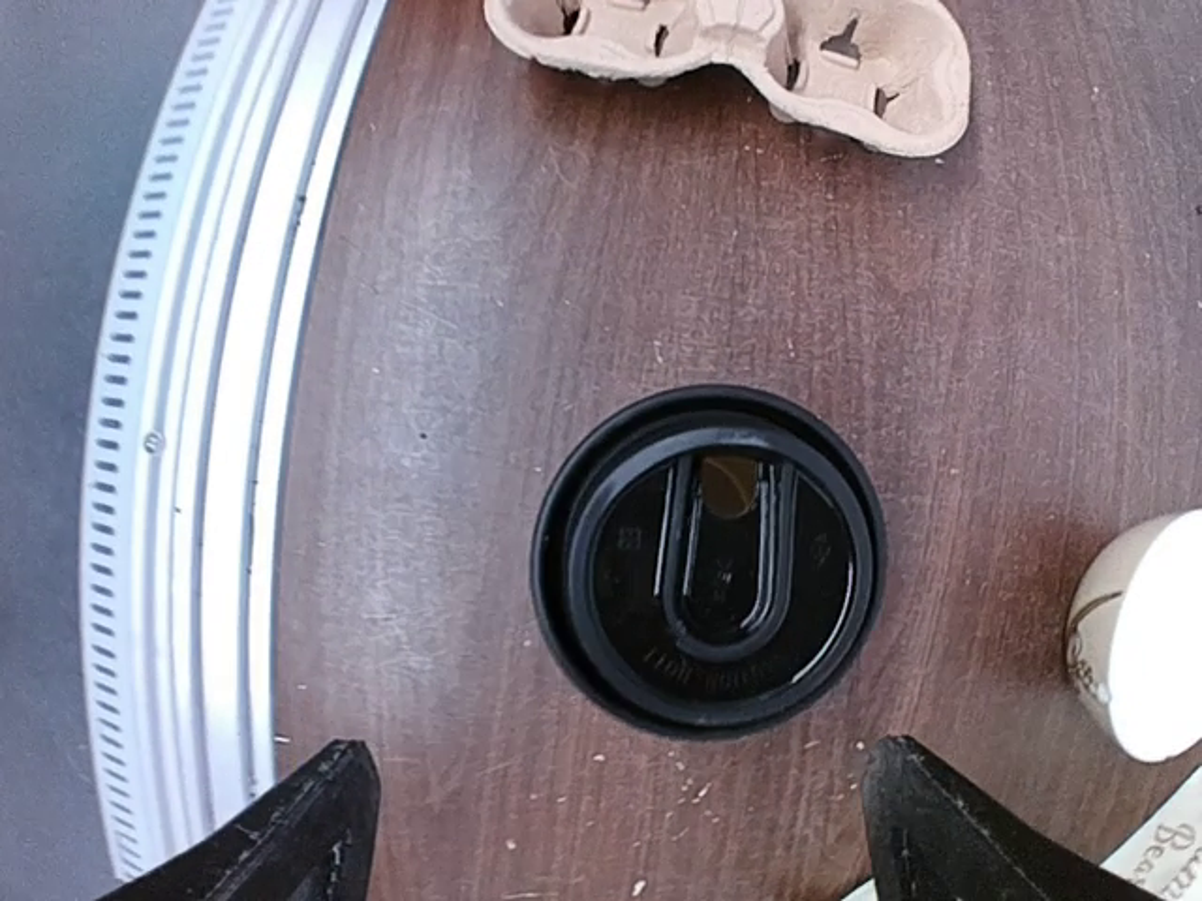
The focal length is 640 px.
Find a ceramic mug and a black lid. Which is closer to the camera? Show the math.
Ceramic mug: at (1133, 637), depth ≈ 19.2 cm
Black lid: at (710, 530), depth ≈ 14.1 cm
Comparison: 14.1 < 19.2
Closer to the camera: black lid
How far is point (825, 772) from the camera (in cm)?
25.5
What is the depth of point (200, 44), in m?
0.26
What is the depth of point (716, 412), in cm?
14.3
